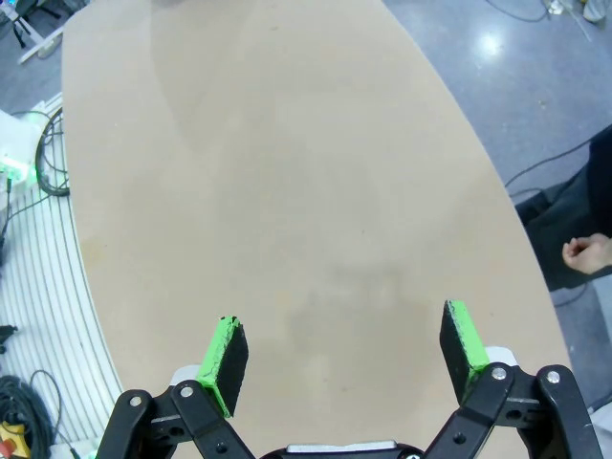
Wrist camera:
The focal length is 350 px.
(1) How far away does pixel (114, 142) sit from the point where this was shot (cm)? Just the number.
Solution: 47.5
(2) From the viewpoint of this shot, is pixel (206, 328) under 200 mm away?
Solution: No.
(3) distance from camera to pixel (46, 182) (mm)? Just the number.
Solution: 658
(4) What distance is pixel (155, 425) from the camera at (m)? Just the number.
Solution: 0.081
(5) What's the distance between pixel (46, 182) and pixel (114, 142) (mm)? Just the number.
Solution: 370
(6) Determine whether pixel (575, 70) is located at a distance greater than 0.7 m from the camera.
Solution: Yes.
